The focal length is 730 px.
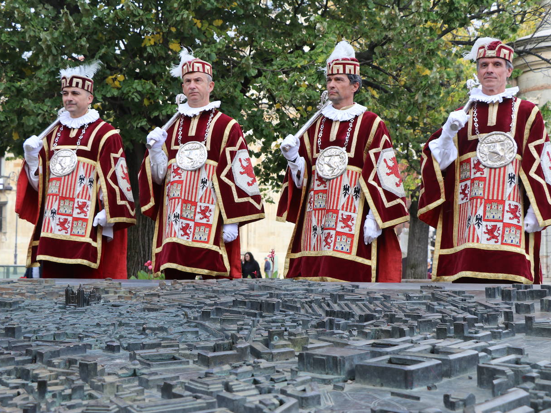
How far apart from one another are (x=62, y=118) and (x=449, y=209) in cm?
397

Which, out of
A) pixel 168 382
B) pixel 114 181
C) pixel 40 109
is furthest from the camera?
pixel 40 109

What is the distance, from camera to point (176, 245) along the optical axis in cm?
664

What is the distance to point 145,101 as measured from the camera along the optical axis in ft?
29.3

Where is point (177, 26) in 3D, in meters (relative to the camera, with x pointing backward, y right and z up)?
(-8.85, -1.20, 2.20)

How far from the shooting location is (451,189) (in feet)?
20.5

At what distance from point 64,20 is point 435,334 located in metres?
7.01

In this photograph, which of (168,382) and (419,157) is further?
(419,157)

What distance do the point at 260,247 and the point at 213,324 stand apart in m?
29.9

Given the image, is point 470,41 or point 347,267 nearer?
point 347,267

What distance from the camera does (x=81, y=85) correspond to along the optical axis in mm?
7433

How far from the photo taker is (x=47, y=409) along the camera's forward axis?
1627 mm

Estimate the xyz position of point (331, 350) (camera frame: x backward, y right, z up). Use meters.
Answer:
(-2.08, 0.16, -0.41)

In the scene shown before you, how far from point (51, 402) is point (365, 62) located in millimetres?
9113

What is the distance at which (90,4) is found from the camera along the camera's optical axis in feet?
29.7

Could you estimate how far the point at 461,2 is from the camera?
30.8 ft

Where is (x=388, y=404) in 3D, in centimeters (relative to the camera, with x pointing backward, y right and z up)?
(-165, 26, -45)

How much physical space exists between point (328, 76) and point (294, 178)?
1051 mm

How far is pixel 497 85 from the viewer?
6.21 m

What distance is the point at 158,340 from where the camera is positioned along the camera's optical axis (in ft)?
7.93

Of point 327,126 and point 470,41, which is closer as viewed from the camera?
point 327,126

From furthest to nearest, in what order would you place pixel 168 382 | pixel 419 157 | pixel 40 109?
pixel 419 157 → pixel 40 109 → pixel 168 382

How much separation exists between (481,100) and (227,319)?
409 cm
